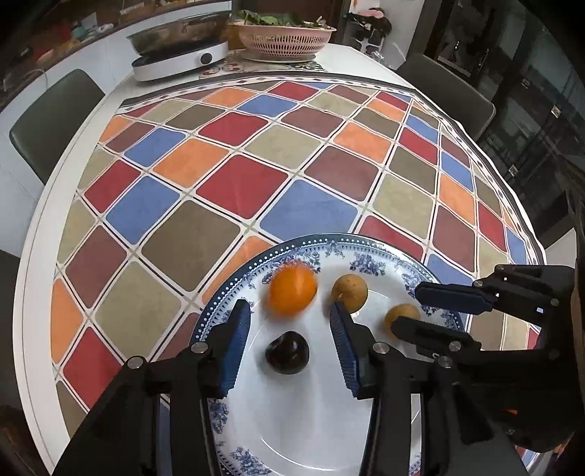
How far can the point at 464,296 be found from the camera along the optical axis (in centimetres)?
10.9

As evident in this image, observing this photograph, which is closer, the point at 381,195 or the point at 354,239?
the point at 354,239

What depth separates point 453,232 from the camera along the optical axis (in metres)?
0.21

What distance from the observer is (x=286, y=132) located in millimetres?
251

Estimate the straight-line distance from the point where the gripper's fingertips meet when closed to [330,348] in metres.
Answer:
0.05

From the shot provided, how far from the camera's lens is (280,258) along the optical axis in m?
0.16

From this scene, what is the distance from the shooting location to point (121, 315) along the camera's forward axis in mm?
139

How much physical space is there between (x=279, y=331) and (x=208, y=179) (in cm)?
15.8

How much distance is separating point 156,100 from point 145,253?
0.33m

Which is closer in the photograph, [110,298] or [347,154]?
[110,298]

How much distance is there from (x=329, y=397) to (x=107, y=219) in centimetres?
25.9

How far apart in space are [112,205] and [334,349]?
254 millimetres

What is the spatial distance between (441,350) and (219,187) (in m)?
0.22

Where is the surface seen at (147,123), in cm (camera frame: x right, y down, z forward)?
(-22.0, -19.2, 25.5)

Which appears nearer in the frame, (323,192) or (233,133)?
(323,192)

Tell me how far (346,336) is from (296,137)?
23.4cm

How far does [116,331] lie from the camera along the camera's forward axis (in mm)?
132

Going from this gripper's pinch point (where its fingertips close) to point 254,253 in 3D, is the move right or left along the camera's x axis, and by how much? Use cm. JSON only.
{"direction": "left", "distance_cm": 2.7}

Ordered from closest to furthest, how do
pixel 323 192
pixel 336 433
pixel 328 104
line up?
1. pixel 336 433
2. pixel 323 192
3. pixel 328 104

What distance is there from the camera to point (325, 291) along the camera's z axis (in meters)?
0.16

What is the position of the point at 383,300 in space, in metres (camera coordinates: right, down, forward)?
(0.072, 0.040, 0.161)

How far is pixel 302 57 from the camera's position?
1.269 ft

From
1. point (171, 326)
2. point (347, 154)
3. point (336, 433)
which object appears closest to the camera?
point (336, 433)

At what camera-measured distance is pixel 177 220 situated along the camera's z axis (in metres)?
0.18

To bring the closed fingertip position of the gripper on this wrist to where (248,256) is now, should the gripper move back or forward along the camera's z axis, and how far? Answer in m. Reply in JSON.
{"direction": "forward", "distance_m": 0.043}

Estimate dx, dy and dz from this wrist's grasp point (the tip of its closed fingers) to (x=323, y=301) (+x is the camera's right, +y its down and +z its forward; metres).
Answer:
(0.024, 0.003, 0.027)

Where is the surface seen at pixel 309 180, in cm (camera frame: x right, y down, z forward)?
(1.9, -6.8, 21.6)
